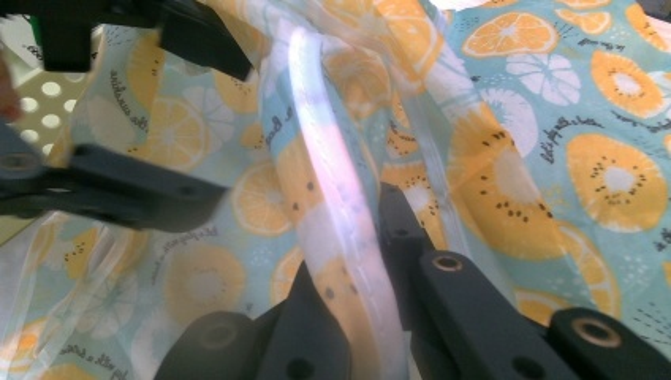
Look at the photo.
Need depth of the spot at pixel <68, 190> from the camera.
The distance from the camera to the spot at pixel <68, 190> is 8.2 centimetres.
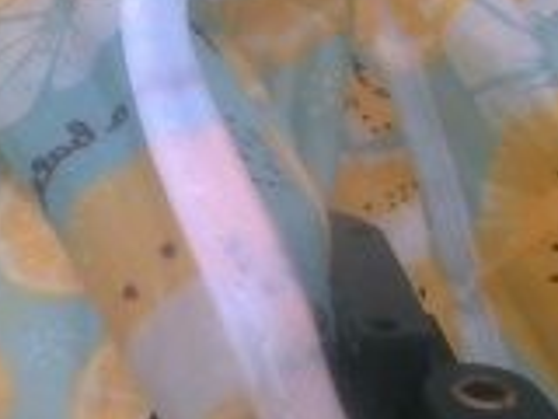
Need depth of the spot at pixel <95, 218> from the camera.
The distance from the camera to the spot at pixel <95, 218> is 8.2 centimetres.
